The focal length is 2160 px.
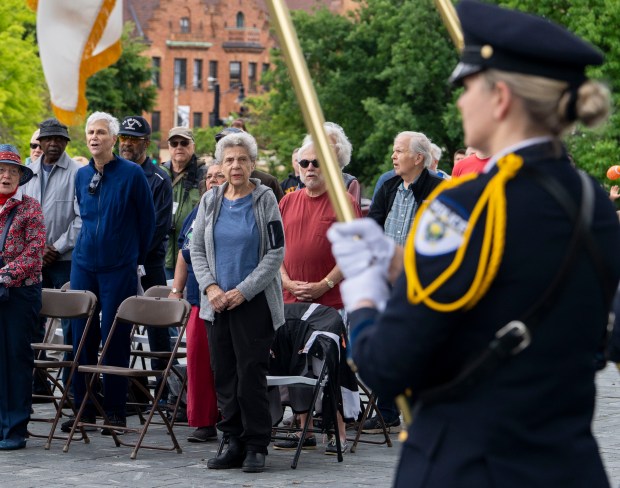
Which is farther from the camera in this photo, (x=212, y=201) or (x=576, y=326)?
(x=212, y=201)

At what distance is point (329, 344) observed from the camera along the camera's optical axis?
13956 millimetres

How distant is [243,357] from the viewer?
13.2 meters

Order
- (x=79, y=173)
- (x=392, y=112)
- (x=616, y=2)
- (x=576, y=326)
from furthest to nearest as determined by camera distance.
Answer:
(x=392, y=112), (x=616, y=2), (x=79, y=173), (x=576, y=326)

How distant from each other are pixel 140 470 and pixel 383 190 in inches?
147

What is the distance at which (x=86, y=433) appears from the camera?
1539cm

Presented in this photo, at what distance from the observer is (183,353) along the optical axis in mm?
15785

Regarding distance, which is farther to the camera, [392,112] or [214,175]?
[392,112]

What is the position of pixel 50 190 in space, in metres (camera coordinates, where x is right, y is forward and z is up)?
(-2.16, 18.01, 0.45)

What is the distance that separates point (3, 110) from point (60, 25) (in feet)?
184

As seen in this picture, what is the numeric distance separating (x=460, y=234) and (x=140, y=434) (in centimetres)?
1028

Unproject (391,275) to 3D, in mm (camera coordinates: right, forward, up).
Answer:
(181, 4794, -70)

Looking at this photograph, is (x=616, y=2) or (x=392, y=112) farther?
(x=392, y=112)

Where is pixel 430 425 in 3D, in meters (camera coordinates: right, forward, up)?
(0.26, 4.58, -0.38)

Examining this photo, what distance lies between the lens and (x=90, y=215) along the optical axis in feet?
52.0

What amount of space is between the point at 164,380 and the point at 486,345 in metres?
10.1

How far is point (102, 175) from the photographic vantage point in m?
16.0

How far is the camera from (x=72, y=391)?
17.0 metres

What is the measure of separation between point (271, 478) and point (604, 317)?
8.52 meters

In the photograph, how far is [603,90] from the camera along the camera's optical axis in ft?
14.9

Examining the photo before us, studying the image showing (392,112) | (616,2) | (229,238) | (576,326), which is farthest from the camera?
(392,112)

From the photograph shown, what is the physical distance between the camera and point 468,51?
15.2ft

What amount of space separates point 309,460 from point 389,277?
9.39 metres
